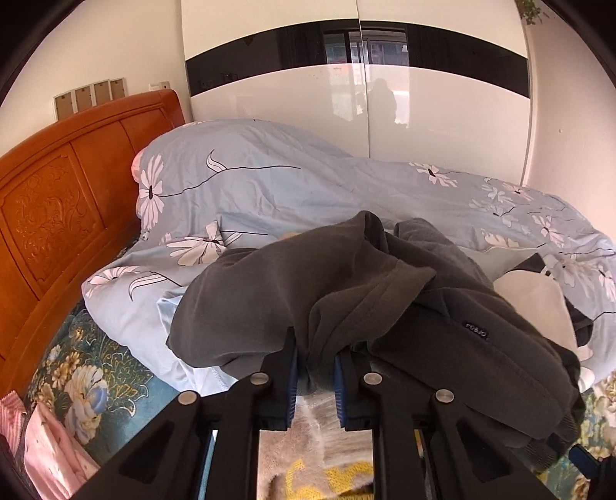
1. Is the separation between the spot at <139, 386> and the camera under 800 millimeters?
yes
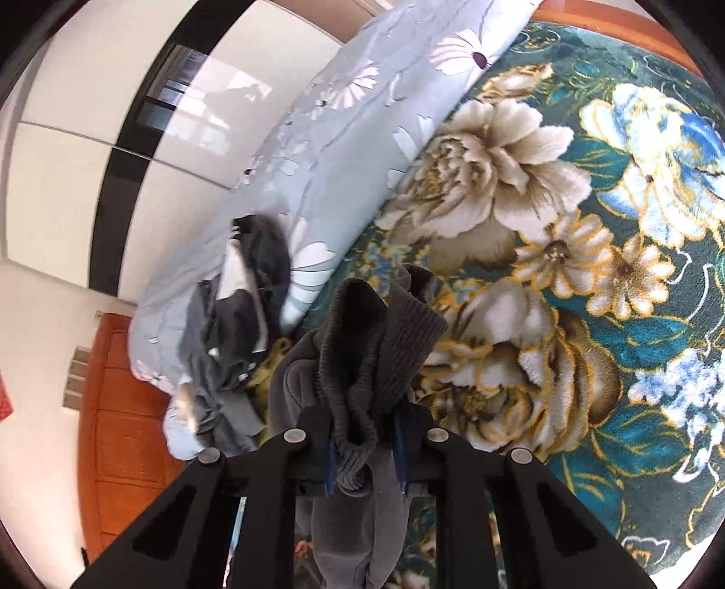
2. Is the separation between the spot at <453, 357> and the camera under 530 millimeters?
yes
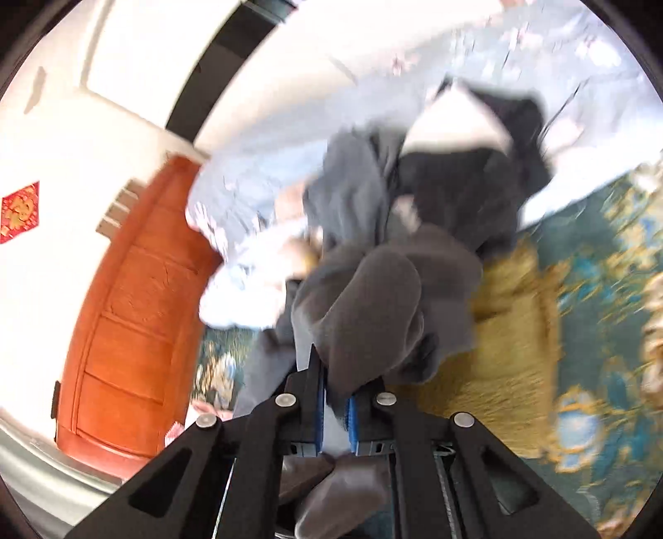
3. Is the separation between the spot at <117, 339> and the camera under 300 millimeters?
no
